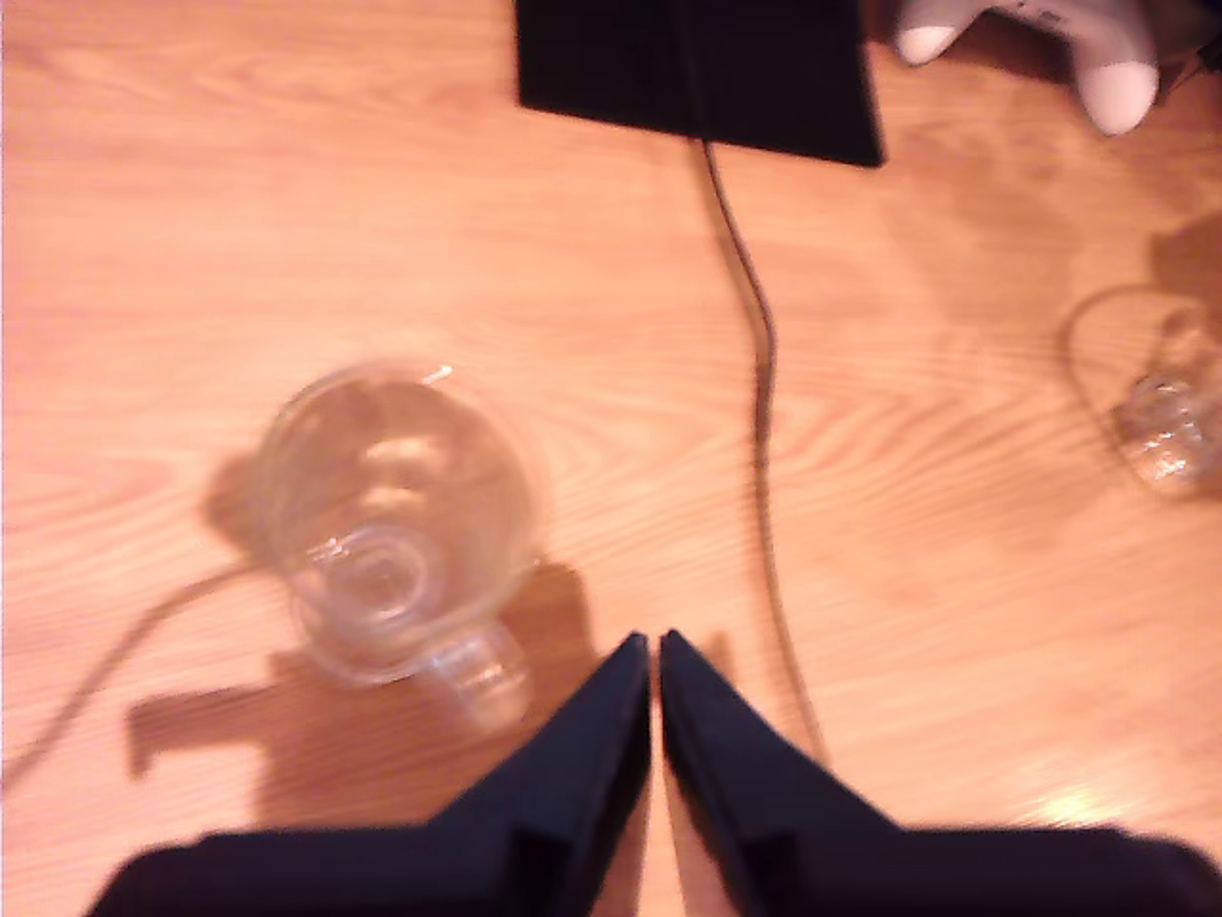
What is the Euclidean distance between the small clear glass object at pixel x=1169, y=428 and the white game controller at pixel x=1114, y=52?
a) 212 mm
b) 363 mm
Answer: a) 212 mm
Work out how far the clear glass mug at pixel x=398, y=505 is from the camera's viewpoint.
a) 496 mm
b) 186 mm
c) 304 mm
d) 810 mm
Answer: c) 304 mm
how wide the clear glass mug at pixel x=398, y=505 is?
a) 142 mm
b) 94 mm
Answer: b) 94 mm
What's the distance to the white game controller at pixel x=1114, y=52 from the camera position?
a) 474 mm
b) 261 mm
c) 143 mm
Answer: a) 474 mm
